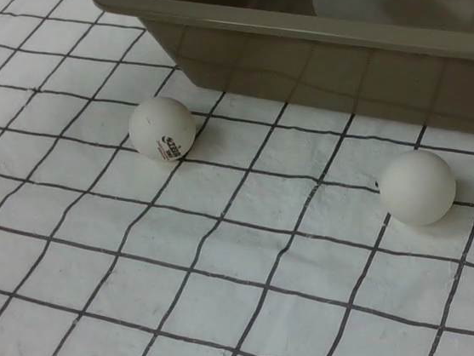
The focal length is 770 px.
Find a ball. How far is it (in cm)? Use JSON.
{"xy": [419, 178], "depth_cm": 39.5}
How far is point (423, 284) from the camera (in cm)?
39.0
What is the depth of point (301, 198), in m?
0.447
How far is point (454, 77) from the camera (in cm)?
40.4
